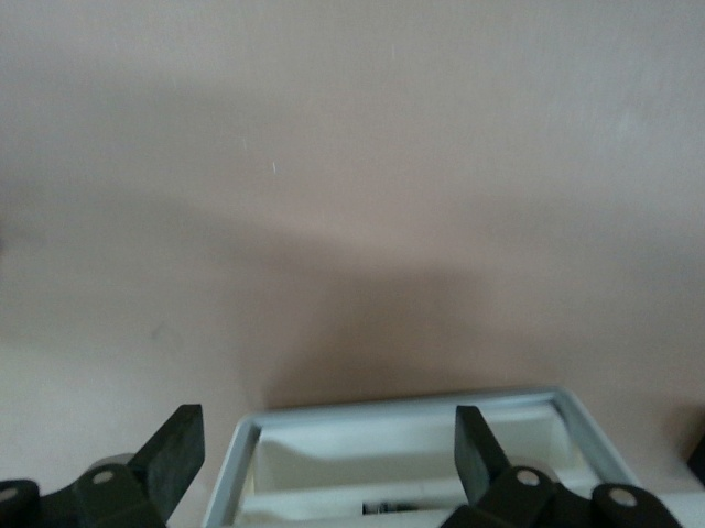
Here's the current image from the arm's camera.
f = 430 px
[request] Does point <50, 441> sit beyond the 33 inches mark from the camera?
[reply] No.
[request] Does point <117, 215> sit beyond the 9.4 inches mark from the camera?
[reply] Yes.
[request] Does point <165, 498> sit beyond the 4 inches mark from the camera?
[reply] Yes.
